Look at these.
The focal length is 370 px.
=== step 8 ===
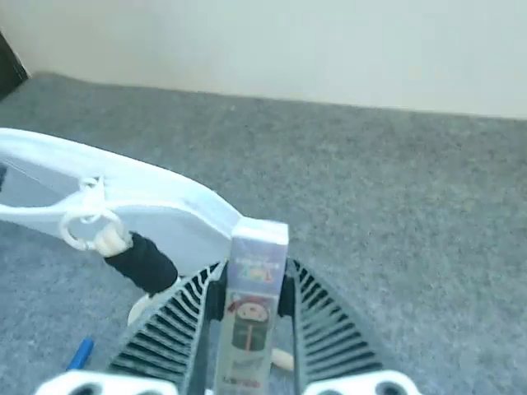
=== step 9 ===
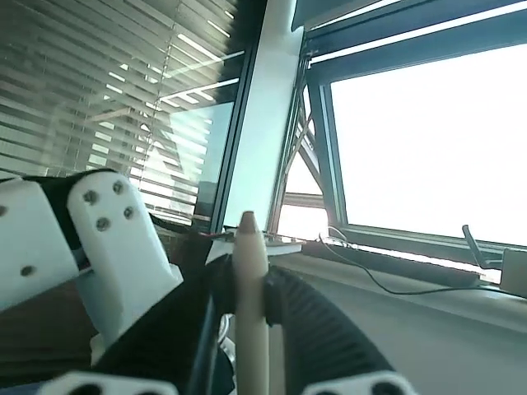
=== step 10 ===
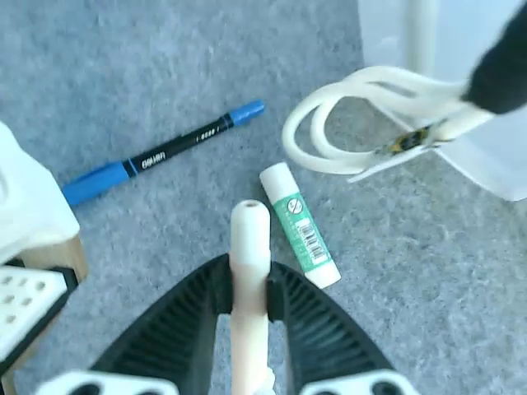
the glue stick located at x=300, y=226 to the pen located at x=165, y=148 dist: 9.7cm
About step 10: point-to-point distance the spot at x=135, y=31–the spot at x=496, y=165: 27.8cm
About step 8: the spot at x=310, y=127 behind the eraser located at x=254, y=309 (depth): 35.2cm
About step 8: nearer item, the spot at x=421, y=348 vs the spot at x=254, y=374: the spot at x=254, y=374
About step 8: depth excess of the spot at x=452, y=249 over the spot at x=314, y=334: 23.0cm
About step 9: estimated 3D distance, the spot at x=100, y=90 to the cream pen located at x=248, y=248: 67.3cm
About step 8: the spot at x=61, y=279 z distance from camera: 35.6cm
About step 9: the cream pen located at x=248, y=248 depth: 11.4cm
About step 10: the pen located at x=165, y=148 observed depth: 23.3cm
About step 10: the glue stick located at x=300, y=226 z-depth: 22.6cm
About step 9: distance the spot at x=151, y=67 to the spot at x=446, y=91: 59.5cm
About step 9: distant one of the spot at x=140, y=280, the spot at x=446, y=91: the spot at x=446, y=91
